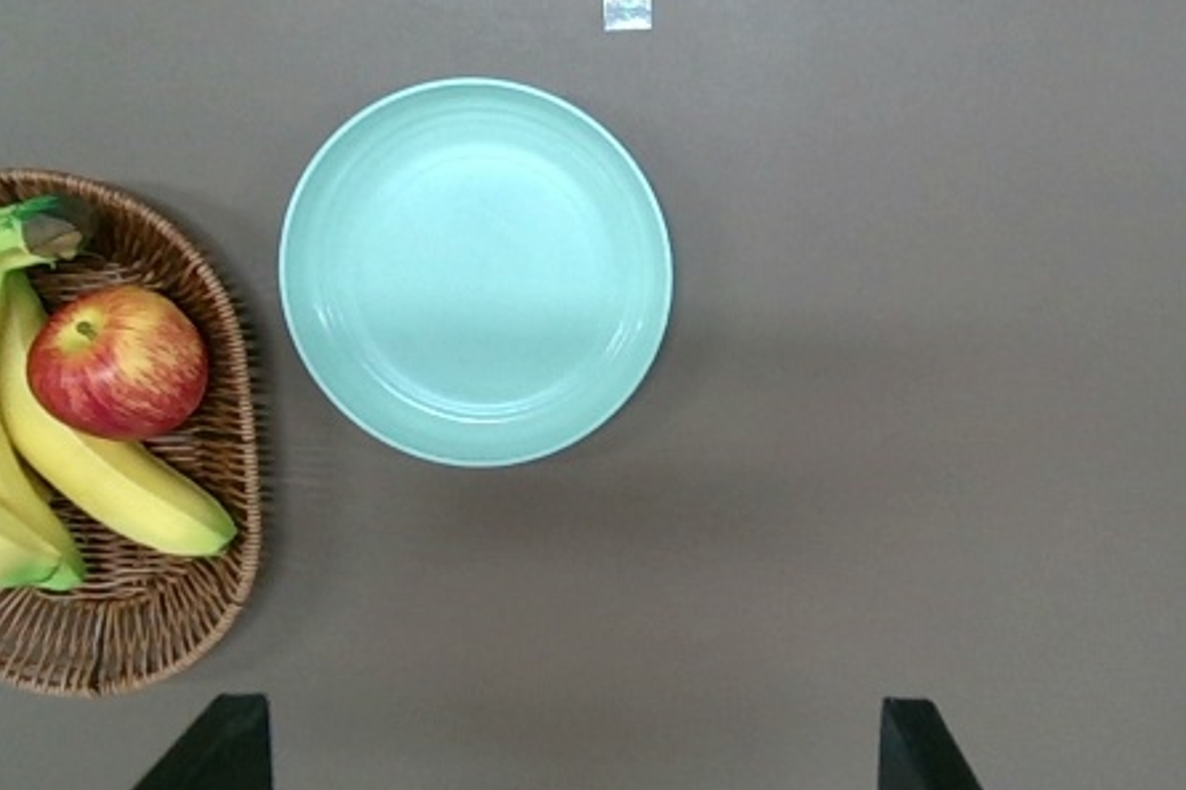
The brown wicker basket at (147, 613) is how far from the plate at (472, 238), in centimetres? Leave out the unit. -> 27
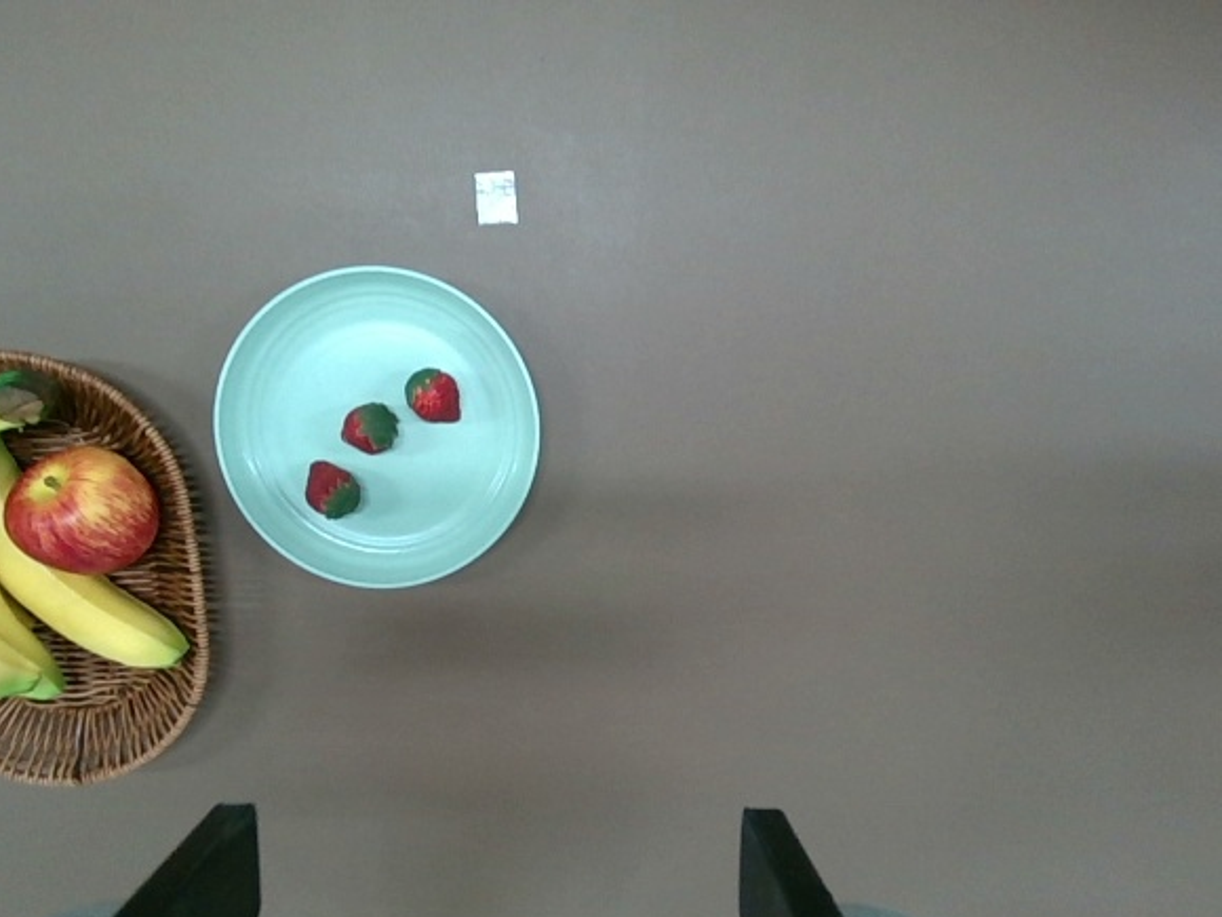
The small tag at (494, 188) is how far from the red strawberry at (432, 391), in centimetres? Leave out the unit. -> 13
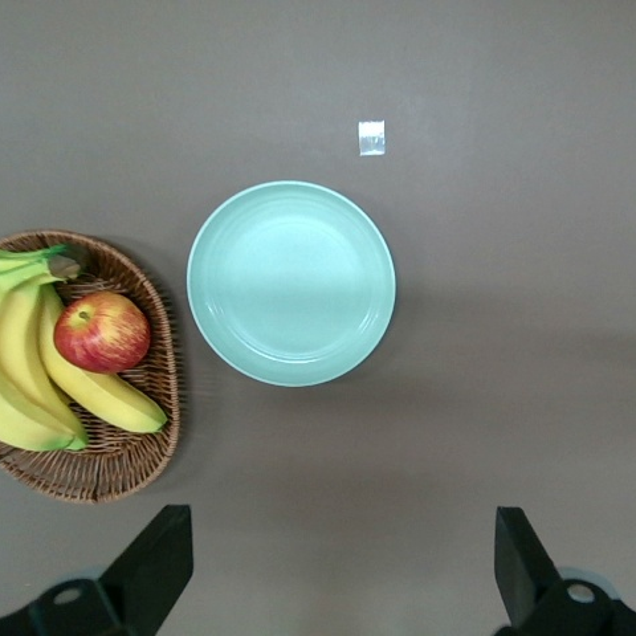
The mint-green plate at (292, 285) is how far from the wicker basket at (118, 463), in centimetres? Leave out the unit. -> 27
